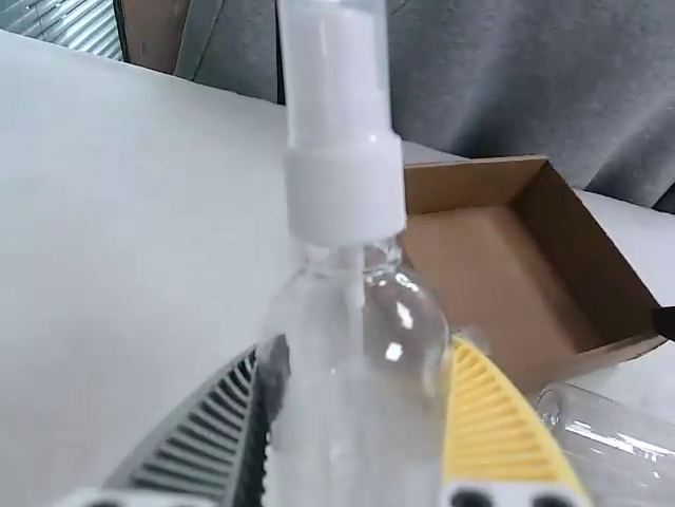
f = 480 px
Prompt: From where the camera is, is pixel (577,59) the more distant one compared to pixel (178,363)? Reply YES or NO.
Response: YES

Prompt: From where the camera is, is pixel (585,341) the more distant one compared to pixel (538,194)? Reply YES or NO.
Response: NO

Prompt: From where the camera is, is pixel (529,335) the more distant one compared to pixel (41,487)? Reply YES or NO.
Response: YES

